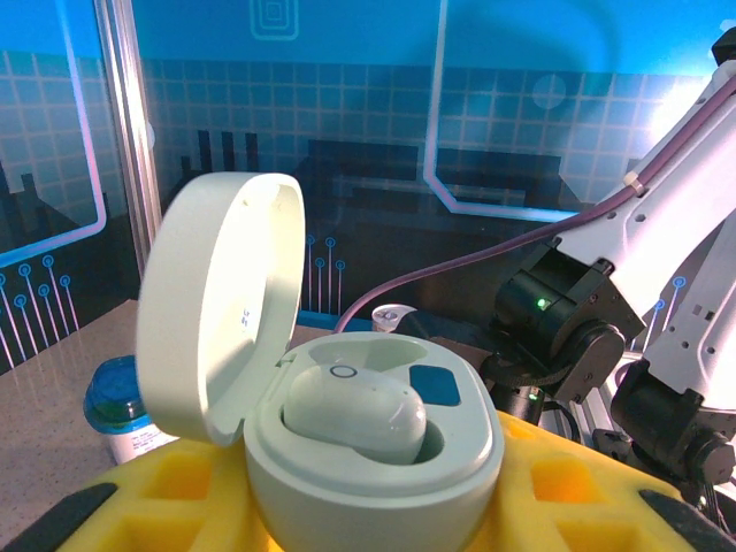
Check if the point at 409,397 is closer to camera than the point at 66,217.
yes
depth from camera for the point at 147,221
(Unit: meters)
0.789 meters
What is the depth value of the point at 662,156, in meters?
0.283 meters
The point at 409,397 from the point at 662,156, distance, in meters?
0.299 meters
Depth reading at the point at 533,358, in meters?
0.289 meters
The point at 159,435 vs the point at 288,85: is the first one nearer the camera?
yes
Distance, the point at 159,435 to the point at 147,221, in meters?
0.490 meters
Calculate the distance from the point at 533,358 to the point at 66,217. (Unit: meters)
0.690 meters
